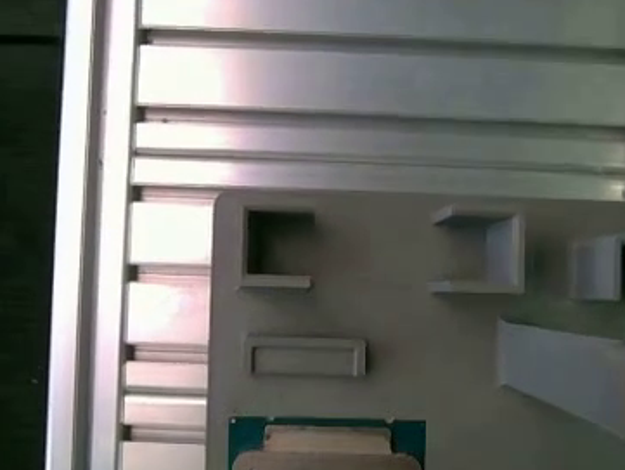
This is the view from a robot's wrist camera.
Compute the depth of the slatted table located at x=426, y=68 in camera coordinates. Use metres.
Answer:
0.354
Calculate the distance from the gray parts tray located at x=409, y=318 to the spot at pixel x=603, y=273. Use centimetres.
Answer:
9.0
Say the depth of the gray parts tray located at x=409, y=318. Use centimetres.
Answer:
33.8
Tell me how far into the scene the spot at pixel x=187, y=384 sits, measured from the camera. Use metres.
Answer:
0.339
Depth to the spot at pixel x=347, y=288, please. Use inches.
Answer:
13.3
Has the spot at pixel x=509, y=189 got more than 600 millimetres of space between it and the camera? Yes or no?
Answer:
no
